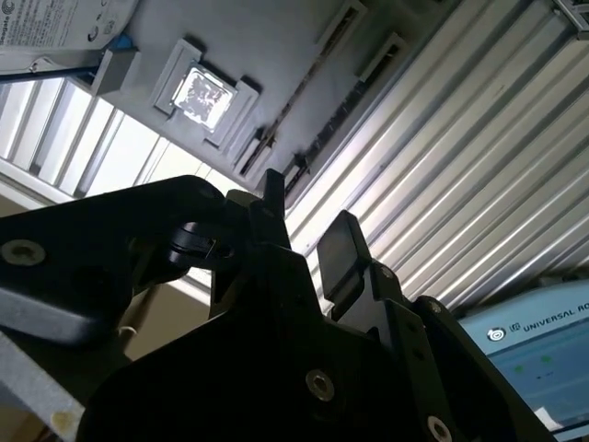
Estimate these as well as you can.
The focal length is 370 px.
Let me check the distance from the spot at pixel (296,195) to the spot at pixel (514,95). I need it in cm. roughly 18.6 centimetres
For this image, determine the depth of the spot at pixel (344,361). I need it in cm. 7.6 centimetres or so.
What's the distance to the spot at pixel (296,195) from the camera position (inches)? I'd estimate 12.1 inches.
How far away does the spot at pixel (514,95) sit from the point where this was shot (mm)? 276 millimetres or so.
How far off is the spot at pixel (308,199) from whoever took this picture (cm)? I'd estimate 31.8 centimetres.
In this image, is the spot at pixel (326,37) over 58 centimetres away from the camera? Nope
